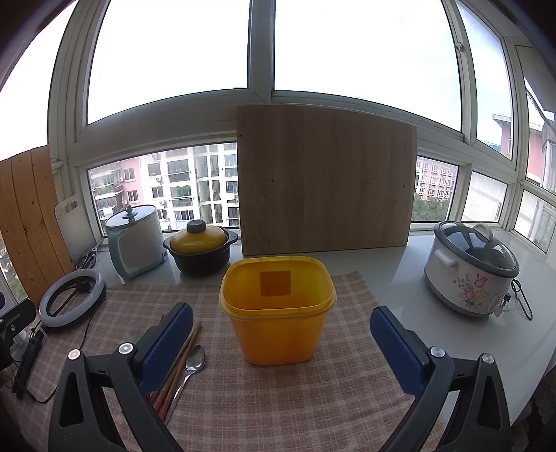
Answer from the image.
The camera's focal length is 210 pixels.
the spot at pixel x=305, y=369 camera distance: 293 millimeters
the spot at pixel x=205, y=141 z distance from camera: 539 millimeters
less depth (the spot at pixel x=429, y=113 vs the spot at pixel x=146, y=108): the spot at pixel x=146, y=108
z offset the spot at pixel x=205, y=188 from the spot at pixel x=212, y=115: 162 millimeters
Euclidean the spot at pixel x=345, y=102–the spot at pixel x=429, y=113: 402 millimeters
